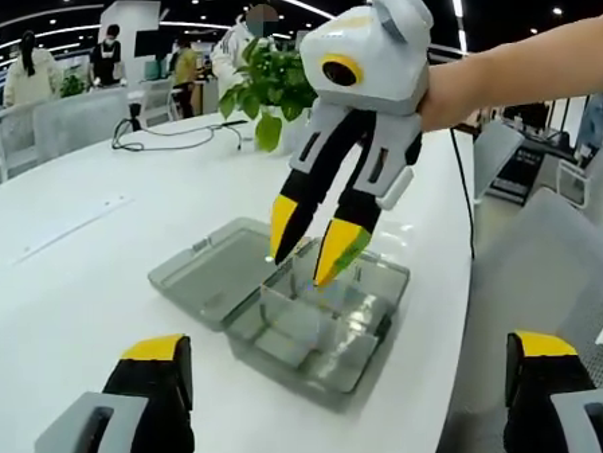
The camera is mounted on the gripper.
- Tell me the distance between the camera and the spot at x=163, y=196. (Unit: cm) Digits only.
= 49.3
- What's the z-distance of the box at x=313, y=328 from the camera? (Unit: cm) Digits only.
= 24.1
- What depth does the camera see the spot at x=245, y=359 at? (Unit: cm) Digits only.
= 23.2
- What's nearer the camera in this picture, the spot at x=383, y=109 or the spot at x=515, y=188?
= spot at x=383, y=109
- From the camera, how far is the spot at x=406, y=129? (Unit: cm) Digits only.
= 16.8
